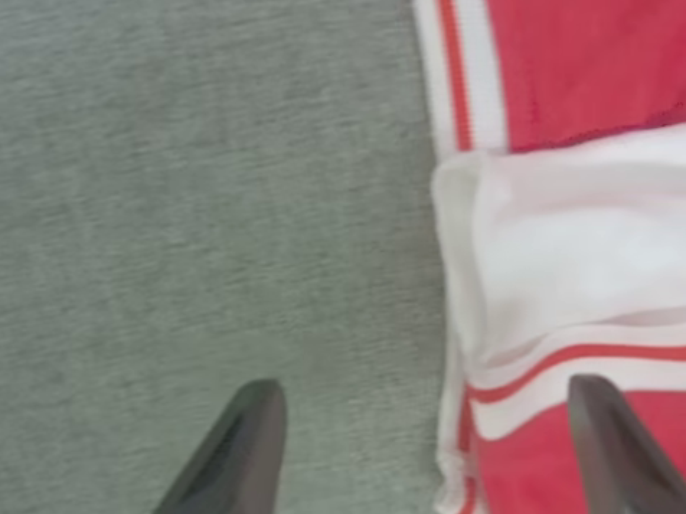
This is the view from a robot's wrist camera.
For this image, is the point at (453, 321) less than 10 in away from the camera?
yes

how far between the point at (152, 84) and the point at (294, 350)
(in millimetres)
It comes to 66 mm.

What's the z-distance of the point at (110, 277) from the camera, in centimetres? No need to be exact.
Roughly 17 cm.

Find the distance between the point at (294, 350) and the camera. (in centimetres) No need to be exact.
Roughly 17 cm from the viewpoint.

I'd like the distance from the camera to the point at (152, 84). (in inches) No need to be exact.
Roughly 6 in.

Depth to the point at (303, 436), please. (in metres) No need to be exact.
It's 0.17 m away.

